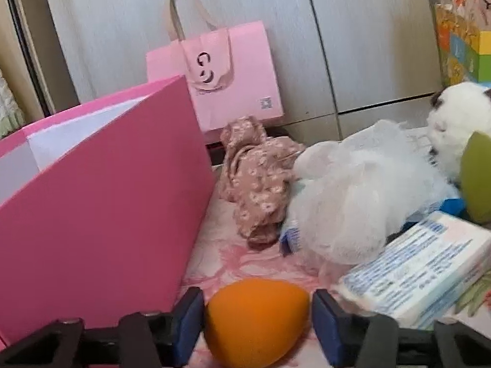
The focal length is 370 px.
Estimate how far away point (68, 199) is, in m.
0.127
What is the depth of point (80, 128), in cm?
34.2
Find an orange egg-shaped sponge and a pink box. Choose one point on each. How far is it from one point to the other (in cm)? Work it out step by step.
Orange egg-shaped sponge: at (257, 320), depth ≈ 13.8 cm
Pink box: at (80, 214), depth ≈ 13.3 cm
Gap across the image ≈ 8.0 cm
Depth gap = 13.8 - 13.3 = 0.5 cm
Straight-line distance = √(gap across the image² + depth gap²) = √(8.0² + 0.5²) = 8.0 cm
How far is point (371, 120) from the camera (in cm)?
101.2
